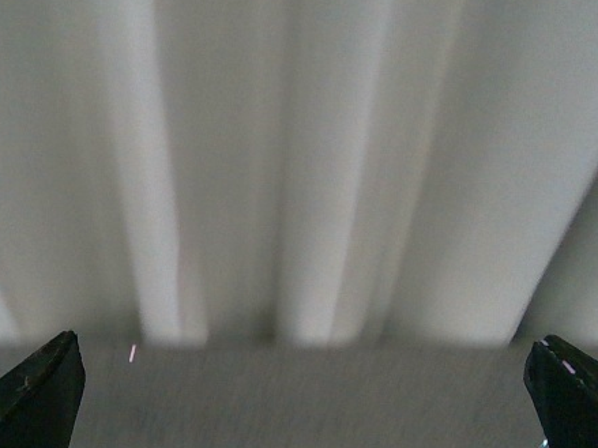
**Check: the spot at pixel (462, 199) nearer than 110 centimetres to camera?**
yep

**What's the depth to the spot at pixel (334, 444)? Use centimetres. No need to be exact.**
41 centimetres

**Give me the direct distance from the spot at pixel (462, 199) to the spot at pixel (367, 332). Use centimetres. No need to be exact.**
14 centimetres

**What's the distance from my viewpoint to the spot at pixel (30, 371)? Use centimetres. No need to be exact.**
8 centimetres

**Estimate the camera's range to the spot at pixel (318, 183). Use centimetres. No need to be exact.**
44 centimetres

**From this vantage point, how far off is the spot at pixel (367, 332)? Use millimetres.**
490 millimetres

